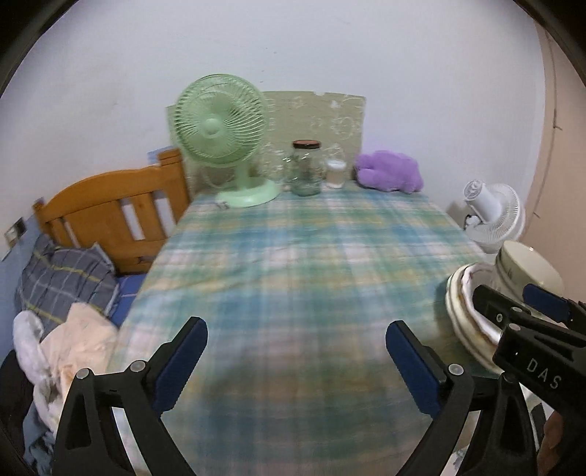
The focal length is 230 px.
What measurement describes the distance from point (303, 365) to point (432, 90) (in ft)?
2.733

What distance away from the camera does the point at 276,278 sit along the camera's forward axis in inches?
13.40

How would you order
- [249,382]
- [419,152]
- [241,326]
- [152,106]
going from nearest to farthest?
[249,382] < [241,326] < [152,106] < [419,152]

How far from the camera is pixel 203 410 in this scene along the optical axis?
180mm

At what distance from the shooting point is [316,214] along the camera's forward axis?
0.494 metres

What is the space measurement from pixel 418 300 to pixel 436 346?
8.1 cm

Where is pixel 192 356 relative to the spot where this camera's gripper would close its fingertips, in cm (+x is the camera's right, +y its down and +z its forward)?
(-4.6, 1.0, -4.5)

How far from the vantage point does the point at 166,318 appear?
0.887ft

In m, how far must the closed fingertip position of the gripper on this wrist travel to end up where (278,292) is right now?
0.188

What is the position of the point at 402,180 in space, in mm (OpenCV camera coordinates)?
(321, -224, 596)

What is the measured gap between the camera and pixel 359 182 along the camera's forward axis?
664 mm

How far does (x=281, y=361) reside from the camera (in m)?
0.234

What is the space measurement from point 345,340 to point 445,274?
23.6cm

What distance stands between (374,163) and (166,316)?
0.640 meters

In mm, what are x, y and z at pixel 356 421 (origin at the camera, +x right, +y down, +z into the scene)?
(62, 167, 175)

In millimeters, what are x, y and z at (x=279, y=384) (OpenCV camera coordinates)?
(-16, 137, 212)

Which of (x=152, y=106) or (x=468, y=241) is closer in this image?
(x=468, y=241)

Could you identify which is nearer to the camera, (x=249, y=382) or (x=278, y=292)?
(x=249, y=382)

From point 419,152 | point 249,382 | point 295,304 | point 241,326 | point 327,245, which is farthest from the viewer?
point 419,152

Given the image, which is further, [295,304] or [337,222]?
[337,222]

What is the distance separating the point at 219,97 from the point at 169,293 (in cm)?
36.5

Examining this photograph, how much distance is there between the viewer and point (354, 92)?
512mm

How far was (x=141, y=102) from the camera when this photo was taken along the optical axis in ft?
1.470

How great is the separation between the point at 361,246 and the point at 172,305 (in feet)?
1.097

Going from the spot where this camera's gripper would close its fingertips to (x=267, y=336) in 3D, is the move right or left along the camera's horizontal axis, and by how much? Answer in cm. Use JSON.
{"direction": "left", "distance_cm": 3.3}

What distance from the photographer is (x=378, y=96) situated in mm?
517

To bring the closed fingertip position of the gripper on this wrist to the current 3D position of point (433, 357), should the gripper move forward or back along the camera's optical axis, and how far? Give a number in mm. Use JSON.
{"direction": "back", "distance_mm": 60}
